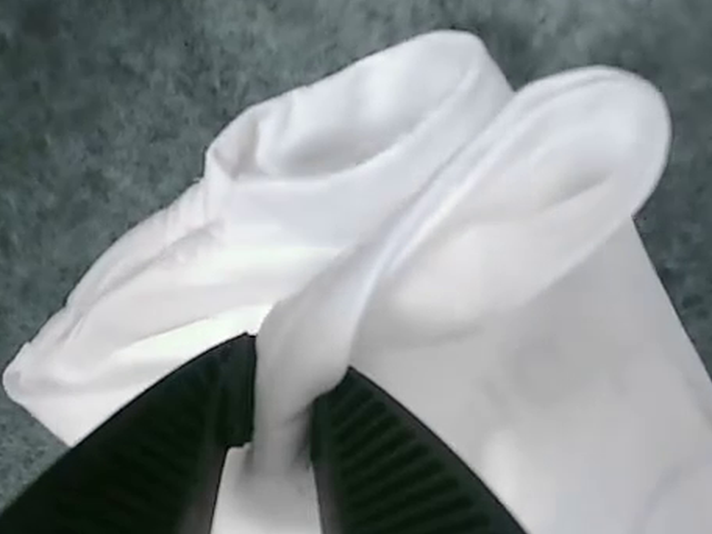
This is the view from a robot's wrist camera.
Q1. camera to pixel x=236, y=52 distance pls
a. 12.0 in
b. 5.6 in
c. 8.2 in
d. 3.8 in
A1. b.

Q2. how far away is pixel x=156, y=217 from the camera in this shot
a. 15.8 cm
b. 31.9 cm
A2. a.

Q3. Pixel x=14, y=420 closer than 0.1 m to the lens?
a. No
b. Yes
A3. a.

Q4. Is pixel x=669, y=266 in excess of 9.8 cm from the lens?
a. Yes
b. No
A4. a.

